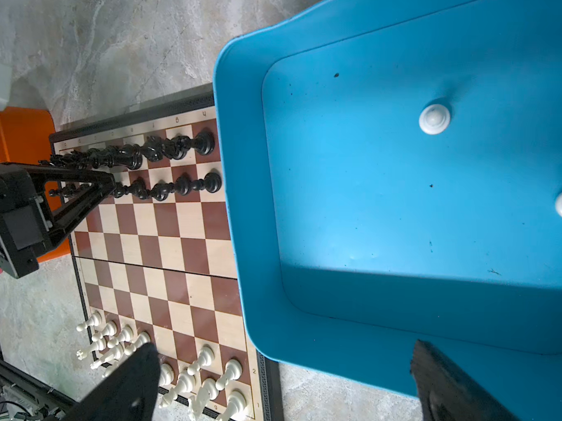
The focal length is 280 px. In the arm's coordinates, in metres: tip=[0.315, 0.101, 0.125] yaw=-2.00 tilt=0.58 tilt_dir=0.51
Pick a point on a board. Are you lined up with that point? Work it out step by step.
Board: at (156, 246)
Spot straight below the gripper: (358, 253)
Error right in the image ≈ -0.196 m
Error up in the image ≈ -0.019 m, ignoring height (the point only appears above the landing spot because of the viewpoint)
Image right, in the arm's axes = (cos(yaw), sin(yaw)) = (cos(-2.00), sin(-2.00)) = (-0.416, -0.909)
Image up, in the arm's axes = (-sin(yaw), cos(yaw)) = (0.909, -0.416)
Move = error right × image right + error up × image up = -0.196 × (-0.416, -0.909) + (-0.019) × (0.909, -0.416) = (0.064, 0.186) m
Target = tip + move = (0.315, 0.101) + (0.064, 0.186) = (0.379, 0.287) m
Length of the move = √(0.064² + 0.186²) = 0.197 m
Lined up (within 0.02 m)? 0.197 ≥ 0.02, so no
